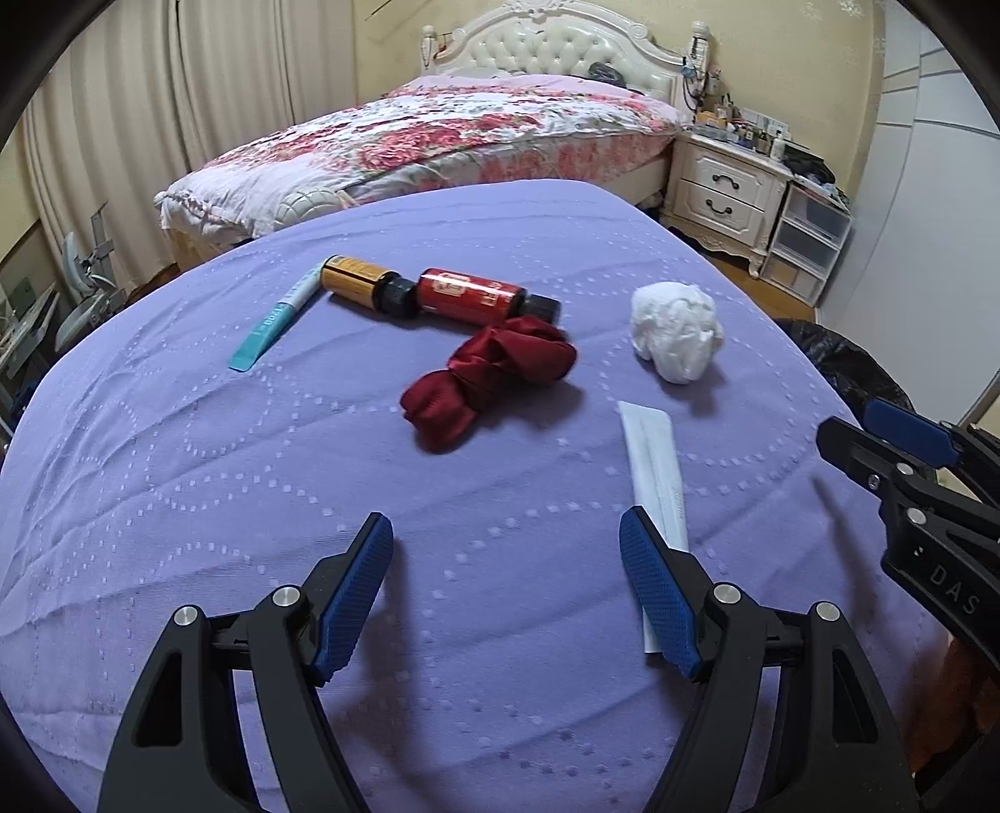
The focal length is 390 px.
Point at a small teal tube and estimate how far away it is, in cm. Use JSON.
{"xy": [265, 334], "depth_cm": 18.5}
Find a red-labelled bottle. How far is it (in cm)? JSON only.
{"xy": [477, 300], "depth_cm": 17.2}
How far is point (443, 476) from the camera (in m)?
0.136
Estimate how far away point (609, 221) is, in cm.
26.8
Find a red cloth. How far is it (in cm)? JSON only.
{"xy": [515, 351], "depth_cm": 13.5}
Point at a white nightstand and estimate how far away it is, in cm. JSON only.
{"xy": [724, 190], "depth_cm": 123.1}
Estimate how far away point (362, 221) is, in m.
0.282
